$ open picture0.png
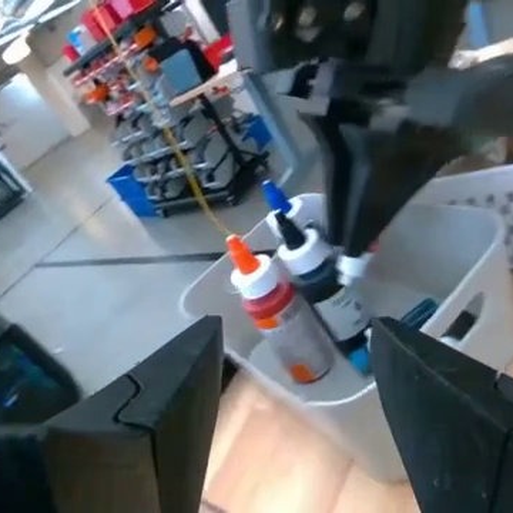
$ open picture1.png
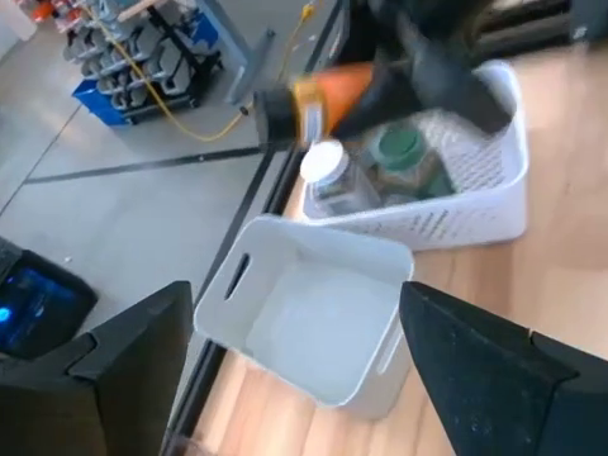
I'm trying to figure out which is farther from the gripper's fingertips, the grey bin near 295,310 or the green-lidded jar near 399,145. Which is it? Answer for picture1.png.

The grey bin.

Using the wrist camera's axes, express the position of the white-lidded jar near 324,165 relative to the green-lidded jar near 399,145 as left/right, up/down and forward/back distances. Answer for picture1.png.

5.8 centimetres left, then 1.2 centimetres down, then 3.5 centimetres forward.

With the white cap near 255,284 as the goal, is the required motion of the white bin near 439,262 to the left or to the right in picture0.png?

Left.

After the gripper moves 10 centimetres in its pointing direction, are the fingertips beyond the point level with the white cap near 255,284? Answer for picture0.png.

Nope.

